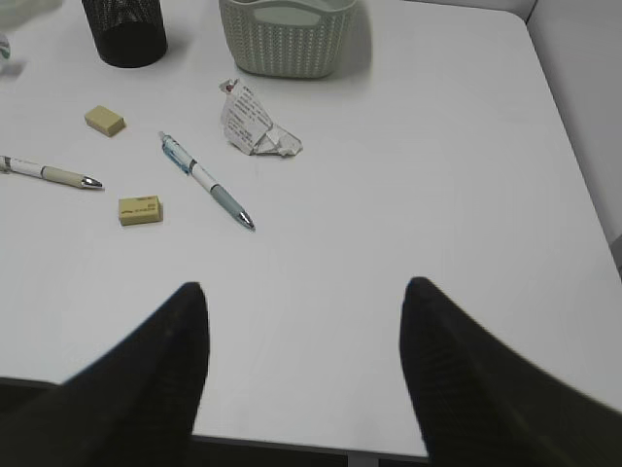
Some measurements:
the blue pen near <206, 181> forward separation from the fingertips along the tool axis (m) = 0.309
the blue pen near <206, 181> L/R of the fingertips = left
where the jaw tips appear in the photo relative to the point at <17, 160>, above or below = below
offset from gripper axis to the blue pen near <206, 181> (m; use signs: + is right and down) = [-0.086, 0.077]
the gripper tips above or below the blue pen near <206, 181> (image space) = below
